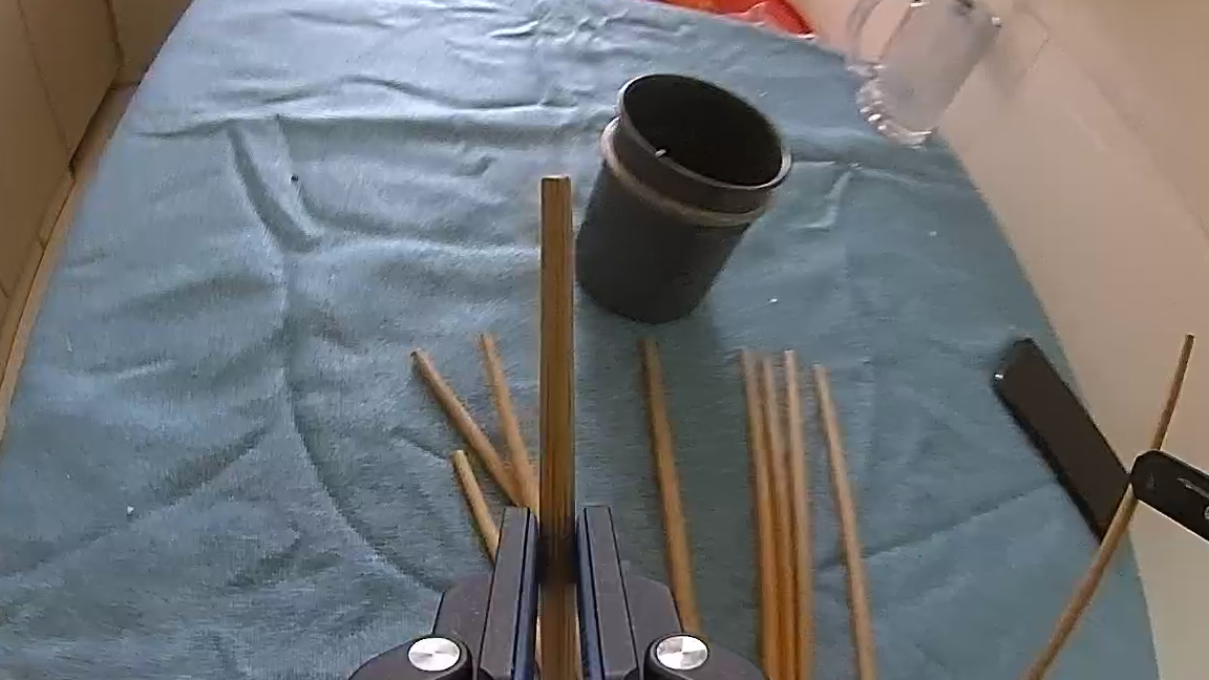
Operator: To shove the blue cloth at pixel (227, 495) toward the middle of the image, which side of it do you press on, right or left?
Options: right | left
Robot: left
Operator: If one sentence says the black phone is not left of centre and another says the black phone is not right of centre, which sentence is wrong, the second or the first?
Options: the second | the first
Robot: the second
